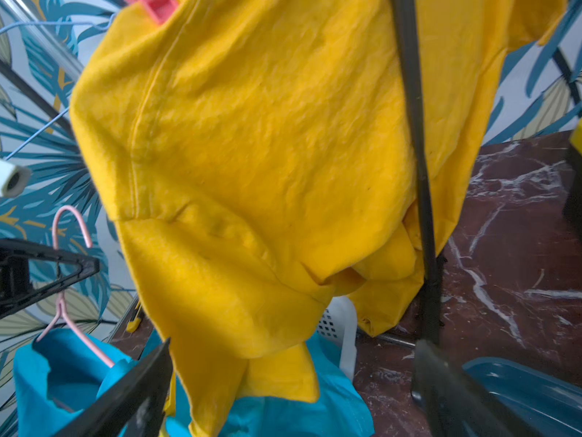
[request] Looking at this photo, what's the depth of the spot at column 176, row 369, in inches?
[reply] 5.7 in.
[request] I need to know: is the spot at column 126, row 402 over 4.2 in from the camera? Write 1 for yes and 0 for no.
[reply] 0
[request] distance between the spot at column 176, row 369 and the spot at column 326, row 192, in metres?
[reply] 0.156 m.
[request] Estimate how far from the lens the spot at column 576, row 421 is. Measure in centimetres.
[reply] 24.9 cm.
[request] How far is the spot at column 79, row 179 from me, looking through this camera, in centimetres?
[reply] 67.9 cm.
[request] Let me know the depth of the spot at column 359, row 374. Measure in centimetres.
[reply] 36.5 cm.
